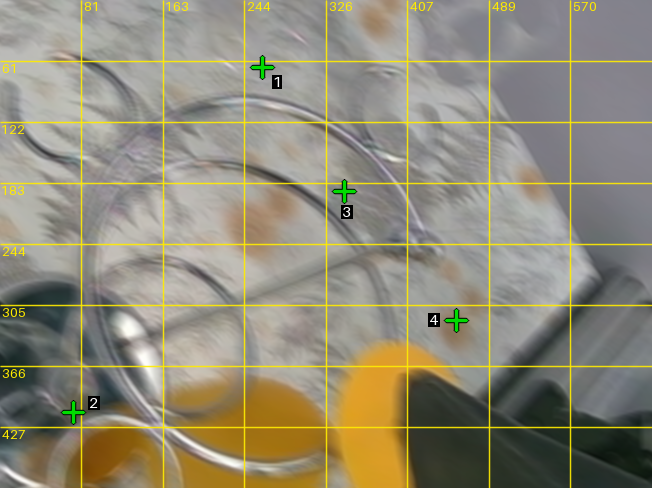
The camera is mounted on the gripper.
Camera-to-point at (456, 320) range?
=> ~716mm
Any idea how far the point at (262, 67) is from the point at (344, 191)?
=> ~127mm
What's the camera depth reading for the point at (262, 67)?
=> ~662mm
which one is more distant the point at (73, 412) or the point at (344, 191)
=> the point at (344, 191)
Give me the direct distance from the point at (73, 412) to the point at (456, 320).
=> ~379mm
